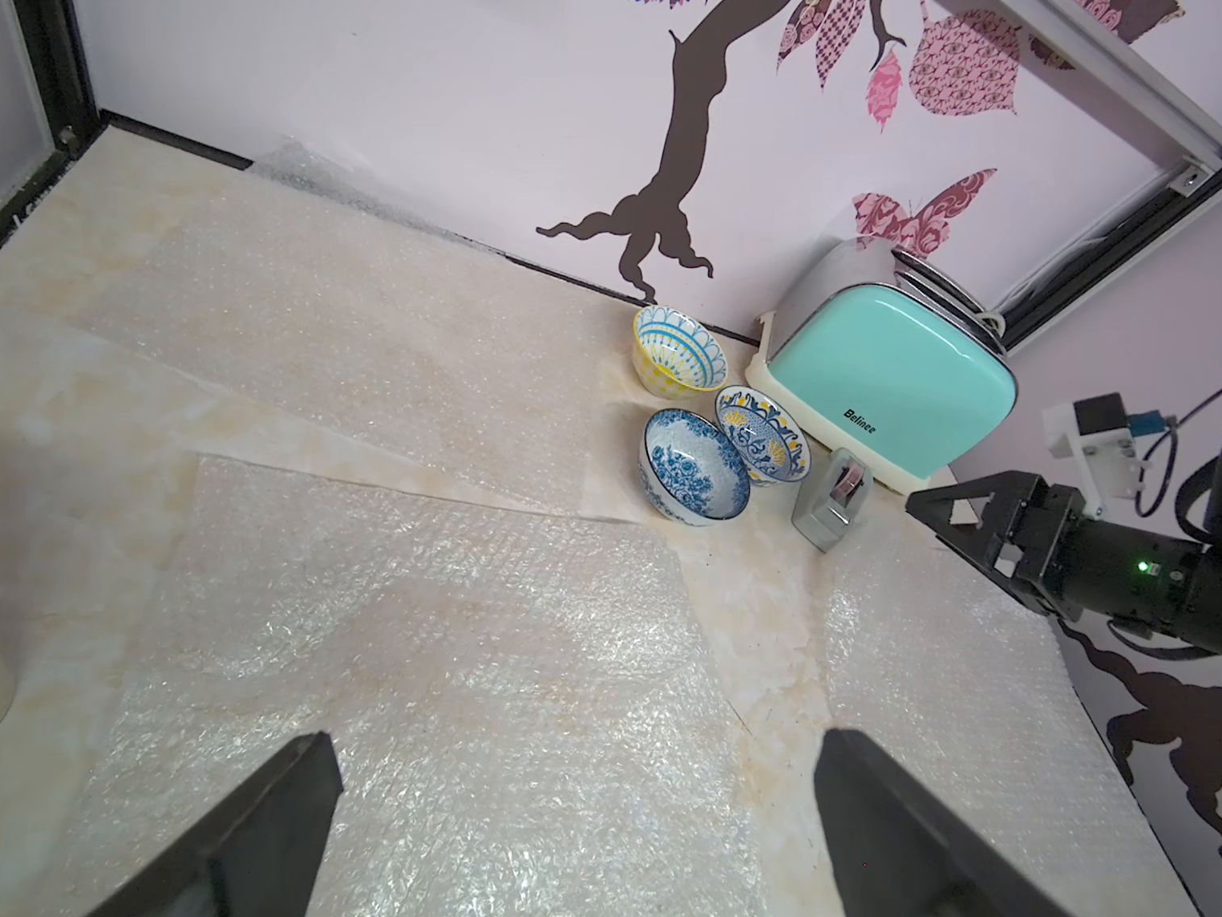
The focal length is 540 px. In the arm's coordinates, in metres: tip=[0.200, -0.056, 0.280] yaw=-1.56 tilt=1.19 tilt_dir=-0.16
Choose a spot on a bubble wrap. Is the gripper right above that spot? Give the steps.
Bubble wrap: at (489, 647)
Where the gripper would land: (380, 883)
Error right in the image ≈ 0.047 m
Error up in the image ≈ 0.126 m
Image right, in the arm's axes = (cos(yaw), sin(yaw)) = (cos(-1.56), sin(-1.56)) = (0.011, -1.000)
Image up, in the arm's axes = (-sin(yaw), cos(yaw)) = (1.000, 0.011)
Move = error right · image right + error up · image up = 0.047 · (0.011, -1.000) + 0.126 · (1.000, 0.011) = (0.127, -0.046) m
Goal = tip + move = (0.200, -0.056) + (0.127, -0.046) = (0.327, -0.102) m
Length of the move = √(0.127² + (-0.046)²) = 0.135 m
Lined up (within 0.02 m)? 0.135 ≥ 0.02, so no
